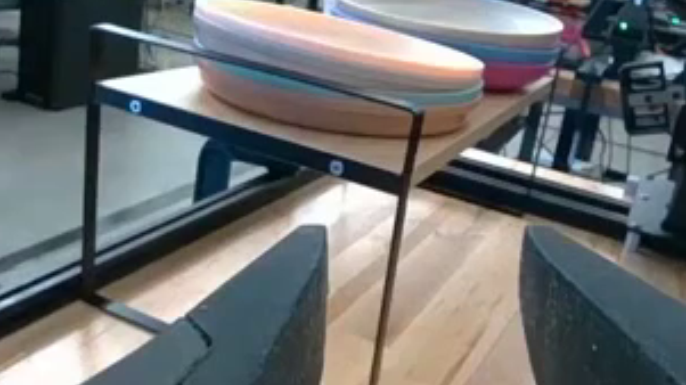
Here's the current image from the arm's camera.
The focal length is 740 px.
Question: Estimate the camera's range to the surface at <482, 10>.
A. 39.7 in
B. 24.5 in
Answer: B. 24.5 in

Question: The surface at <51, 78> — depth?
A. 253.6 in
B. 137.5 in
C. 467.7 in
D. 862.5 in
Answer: B. 137.5 in

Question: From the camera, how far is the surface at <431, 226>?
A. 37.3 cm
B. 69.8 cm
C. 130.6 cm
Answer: B. 69.8 cm

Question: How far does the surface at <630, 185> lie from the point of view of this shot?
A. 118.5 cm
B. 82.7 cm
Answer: B. 82.7 cm

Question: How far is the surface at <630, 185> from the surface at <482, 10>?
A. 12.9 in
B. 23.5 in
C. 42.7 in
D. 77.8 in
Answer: A. 12.9 in

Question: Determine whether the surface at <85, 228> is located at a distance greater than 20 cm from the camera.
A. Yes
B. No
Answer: A. Yes

